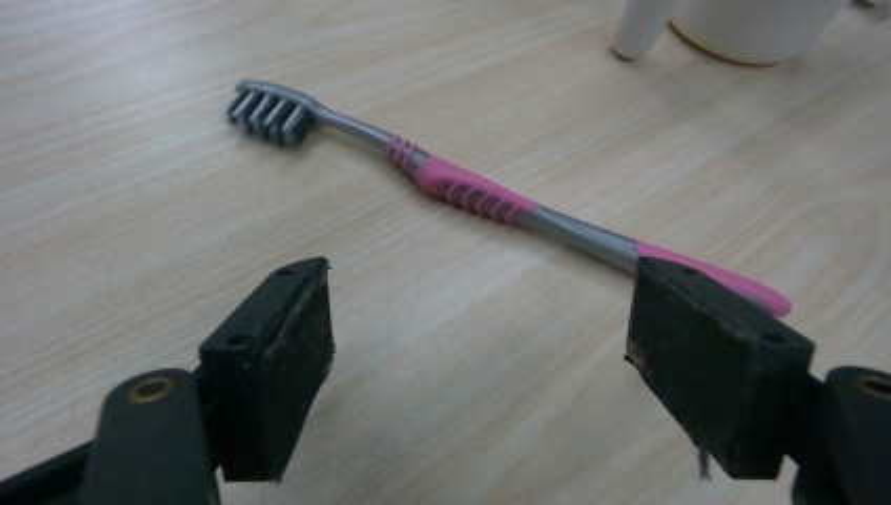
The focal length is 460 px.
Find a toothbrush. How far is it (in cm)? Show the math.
Pixel: (276, 112)
Endpoints: (236, 99), (789, 301)
Size in the image = √((789 − 236)² + (301 − 99)²) = 589 px
Actual size ≈ 18.8 cm
Distance from the camera = focal length × actual size / size in the image = 460 × 18.8 / 589 = 14.7 cm
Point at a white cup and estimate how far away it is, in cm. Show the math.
Pixel: (753, 32)
Endpoints: (616, 32), (818, 32)
Size in the image = 818 − 616 = 202 px
Actual size ≈ 8.8 cm
Distance from the camera = focal length × actual size / size in the image = 460 × 8.8 / 202 = 20.0 cm
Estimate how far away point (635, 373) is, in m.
0.126
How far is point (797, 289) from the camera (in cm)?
14.6
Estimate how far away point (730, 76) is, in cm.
19.8
